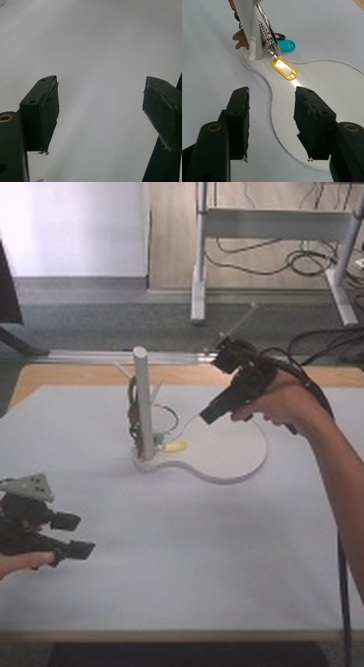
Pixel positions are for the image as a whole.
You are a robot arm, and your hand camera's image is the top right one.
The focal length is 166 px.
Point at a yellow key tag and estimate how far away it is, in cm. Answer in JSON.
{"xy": [283, 68], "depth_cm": 28.0}
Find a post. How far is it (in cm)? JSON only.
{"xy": [249, 26], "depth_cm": 19.0}
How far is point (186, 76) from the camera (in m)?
0.308
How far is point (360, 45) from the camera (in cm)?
27.7
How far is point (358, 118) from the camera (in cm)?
25.0
